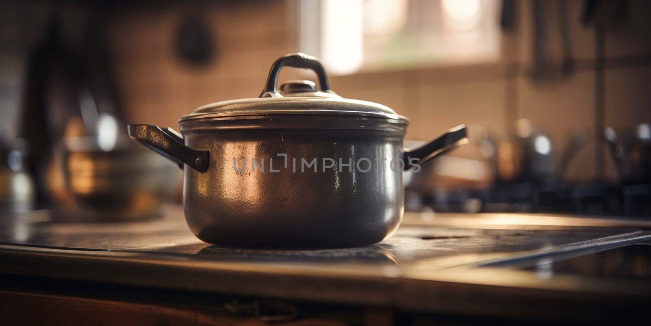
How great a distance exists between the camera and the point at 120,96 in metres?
3.94

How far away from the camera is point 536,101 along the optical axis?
240 centimetres

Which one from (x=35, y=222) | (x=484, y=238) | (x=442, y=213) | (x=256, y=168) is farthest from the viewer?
(x=442, y=213)

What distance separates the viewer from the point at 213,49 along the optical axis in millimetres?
3529

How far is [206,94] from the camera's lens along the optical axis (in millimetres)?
3514

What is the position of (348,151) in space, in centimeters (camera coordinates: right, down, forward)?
(3, -1, 64)

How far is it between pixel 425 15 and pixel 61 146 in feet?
6.48

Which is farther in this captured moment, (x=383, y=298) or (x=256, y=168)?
(x=256, y=168)

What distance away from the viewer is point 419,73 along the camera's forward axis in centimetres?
273

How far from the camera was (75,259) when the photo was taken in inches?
24.0

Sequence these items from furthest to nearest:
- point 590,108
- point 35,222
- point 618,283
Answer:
point 590,108 → point 35,222 → point 618,283

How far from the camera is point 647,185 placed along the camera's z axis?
159 cm

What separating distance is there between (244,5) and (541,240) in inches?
117

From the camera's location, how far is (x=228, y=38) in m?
3.47

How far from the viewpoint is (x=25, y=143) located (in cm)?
329

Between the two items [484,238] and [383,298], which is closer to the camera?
[383,298]

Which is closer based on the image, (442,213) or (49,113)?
(442,213)

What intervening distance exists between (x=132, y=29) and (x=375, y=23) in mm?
1847

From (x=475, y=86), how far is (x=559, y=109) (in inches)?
14.6

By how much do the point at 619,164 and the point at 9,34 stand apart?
3272 mm

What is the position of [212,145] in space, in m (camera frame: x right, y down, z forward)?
(-0.13, -0.02, 0.65)

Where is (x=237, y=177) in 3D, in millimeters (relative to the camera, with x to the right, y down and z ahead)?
(-96, 16, 630)

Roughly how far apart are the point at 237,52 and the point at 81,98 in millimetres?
1097
